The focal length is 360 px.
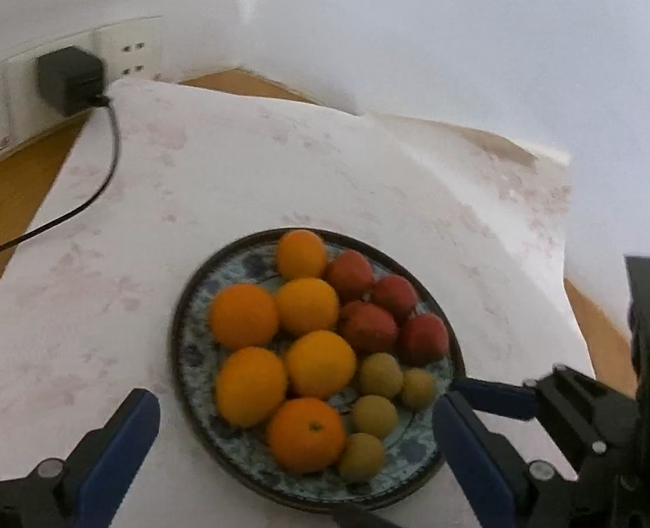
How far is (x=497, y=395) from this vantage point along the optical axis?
0.168 meters

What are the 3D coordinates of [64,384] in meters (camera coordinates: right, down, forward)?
(-0.133, 0.060, 0.140)

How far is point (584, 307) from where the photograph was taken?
0.366m

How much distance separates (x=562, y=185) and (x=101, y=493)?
0.443 metres

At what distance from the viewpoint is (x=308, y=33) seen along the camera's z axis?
0.388m

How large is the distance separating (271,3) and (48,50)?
291 millimetres

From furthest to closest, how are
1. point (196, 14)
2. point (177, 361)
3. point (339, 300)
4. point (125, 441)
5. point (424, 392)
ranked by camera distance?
point (196, 14), point (339, 300), point (424, 392), point (177, 361), point (125, 441)

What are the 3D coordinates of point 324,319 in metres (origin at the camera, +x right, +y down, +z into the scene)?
(0.000, 0.029, 0.186)

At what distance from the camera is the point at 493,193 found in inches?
15.31

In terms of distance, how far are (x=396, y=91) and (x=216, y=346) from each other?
0.354 metres

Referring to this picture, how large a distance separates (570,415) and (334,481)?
0.119 m

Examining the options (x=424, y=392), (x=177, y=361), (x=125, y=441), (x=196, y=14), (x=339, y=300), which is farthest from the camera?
(x=196, y=14)

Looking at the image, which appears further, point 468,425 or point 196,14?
point 196,14

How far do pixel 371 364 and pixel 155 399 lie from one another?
11.5 centimetres

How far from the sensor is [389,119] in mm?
408

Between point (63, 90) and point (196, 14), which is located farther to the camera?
point (196, 14)

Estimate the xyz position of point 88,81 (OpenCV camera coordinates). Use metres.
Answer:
(-0.174, -0.145, 0.202)

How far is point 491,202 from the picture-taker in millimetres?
392

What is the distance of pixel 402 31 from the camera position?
0.337 m

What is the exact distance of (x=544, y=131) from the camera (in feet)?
1.047

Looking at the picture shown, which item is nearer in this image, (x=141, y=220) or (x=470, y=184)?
(x=141, y=220)

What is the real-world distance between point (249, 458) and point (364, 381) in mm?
71

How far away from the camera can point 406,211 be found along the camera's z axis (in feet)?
1.105
